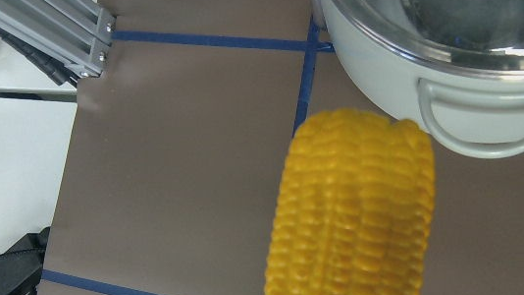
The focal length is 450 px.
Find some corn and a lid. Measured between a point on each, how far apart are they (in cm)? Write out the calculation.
Corn: pixel (355, 203), depth ≈ 13.5 cm
Lid: pixel (476, 18), depth ≈ 33.9 cm
Gap in the image plane ≈ 17.9 cm
Depth gap = 33.9 - 13.5 = 20.4 cm
Total distance = √(gap in the image plane² + depth gap²) = √(17.9² + 20.4²) = 27.1 cm
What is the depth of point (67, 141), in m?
0.547
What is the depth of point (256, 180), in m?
0.400
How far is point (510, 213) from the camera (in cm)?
34.1
